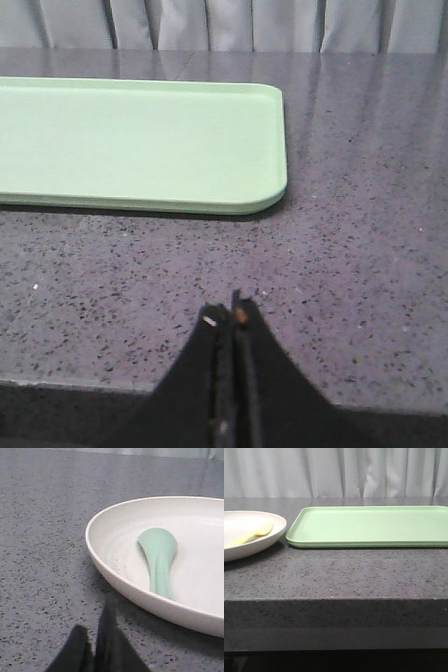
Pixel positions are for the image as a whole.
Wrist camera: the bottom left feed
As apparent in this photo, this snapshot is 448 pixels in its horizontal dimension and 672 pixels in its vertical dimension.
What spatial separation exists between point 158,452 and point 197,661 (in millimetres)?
598

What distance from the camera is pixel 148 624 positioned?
25.0 cm

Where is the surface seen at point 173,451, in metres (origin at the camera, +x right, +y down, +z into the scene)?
(0.118, -0.211, 0.755)

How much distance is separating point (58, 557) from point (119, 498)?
0.191 meters

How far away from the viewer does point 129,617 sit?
25.4 cm

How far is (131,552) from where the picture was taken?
13.30 inches

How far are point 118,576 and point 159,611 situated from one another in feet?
0.116

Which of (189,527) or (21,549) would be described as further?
(189,527)

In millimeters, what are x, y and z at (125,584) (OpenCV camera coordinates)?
(9, 16, 246)

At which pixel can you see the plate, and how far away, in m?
(218, 581), 0.309 m

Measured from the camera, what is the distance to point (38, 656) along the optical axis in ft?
0.705

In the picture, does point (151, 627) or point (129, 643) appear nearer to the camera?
point (129, 643)

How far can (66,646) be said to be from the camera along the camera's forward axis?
0.330 feet

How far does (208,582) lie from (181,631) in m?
0.073

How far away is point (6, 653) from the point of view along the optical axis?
21.5 cm

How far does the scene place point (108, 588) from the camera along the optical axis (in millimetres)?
287

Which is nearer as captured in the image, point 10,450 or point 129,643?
point 129,643

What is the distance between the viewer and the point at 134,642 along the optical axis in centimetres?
23.2
